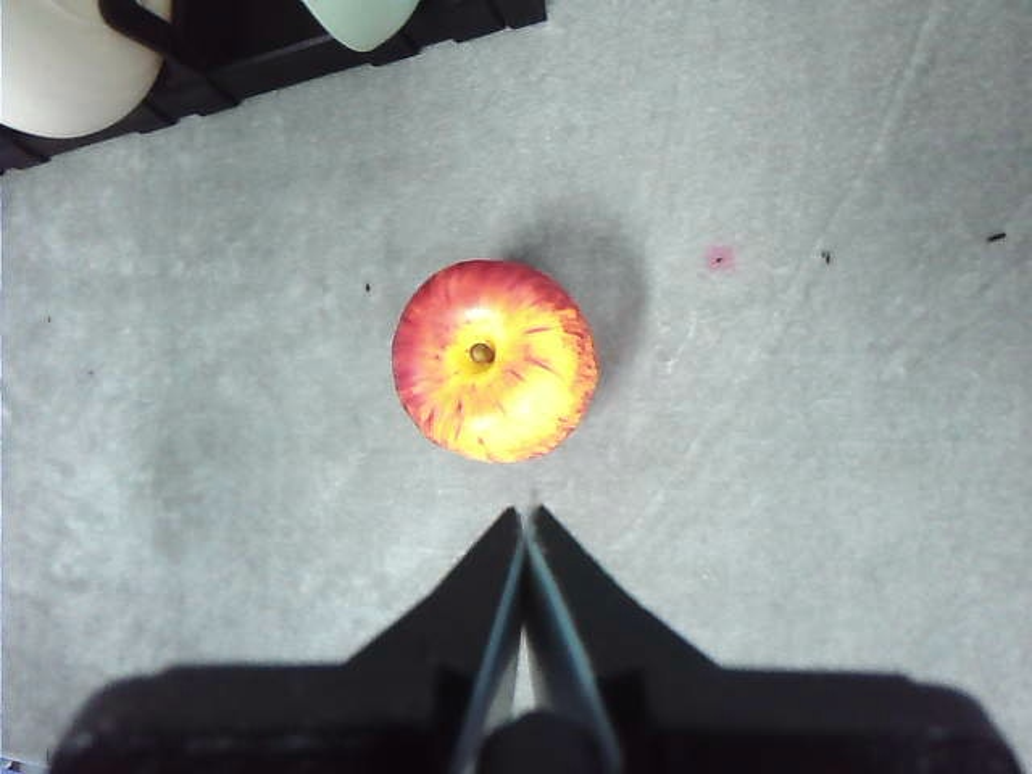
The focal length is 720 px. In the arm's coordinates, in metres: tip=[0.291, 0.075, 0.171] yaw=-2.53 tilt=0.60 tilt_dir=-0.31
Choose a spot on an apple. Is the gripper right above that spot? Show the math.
Apple: at (495, 366)
Going straight down, the gripper lands at: (685, 489)
Offset right in the picture ≈ -0.053 m
Offset up in the picture ≈ 0.042 m
Picture right, in the arm's axes = (cos(yaw), sin(yaw)) = (cos(-2.53), sin(-2.53)) = (-0.819, -0.574)
Picture up, in the arm's axes = (-sin(yaw), cos(yaw)) = (0.574, -0.819)
Move = offset right × picture right + offset up × picture up = -0.053 × (-0.819, -0.574) + 0.042 × (0.574, -0.819) = (0.068, -0.004) m
Target = tip + move = (0.291, 0.075) + (0.068, -0.004) = (0.359, 0.071) m
Distance to move = √(0.068² + (-0.004)²) = 0.068 m
Lined up (within 0.02 m)? 0.068 ≥ 0.02, so no
